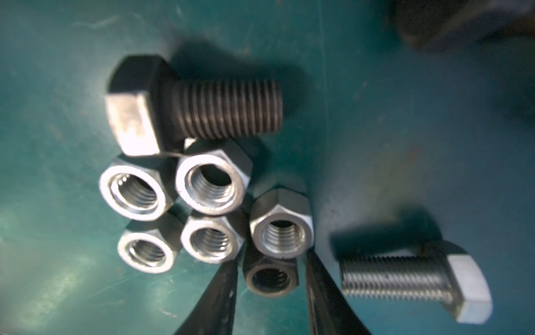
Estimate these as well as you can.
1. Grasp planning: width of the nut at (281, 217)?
2.3cm
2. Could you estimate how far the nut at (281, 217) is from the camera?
6.8cm
